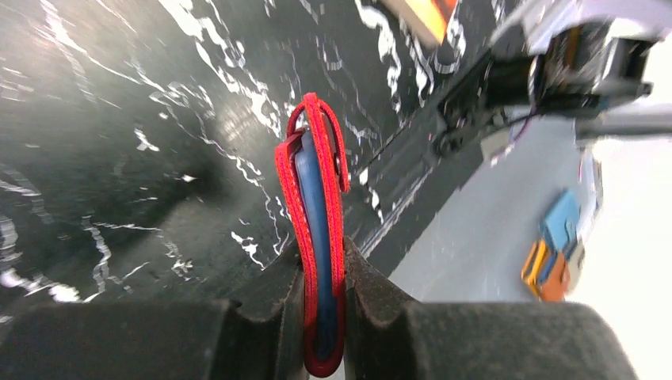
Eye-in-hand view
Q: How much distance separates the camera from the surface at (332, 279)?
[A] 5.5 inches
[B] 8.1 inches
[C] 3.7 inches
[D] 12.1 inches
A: C
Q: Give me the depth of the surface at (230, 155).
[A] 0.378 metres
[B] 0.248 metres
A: B
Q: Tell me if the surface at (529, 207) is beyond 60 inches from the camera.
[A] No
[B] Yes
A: A
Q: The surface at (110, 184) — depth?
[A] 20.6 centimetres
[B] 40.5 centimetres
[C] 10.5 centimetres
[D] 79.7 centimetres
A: A
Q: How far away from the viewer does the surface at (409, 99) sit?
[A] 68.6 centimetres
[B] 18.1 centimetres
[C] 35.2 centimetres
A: C
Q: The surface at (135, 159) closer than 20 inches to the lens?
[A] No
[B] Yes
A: B
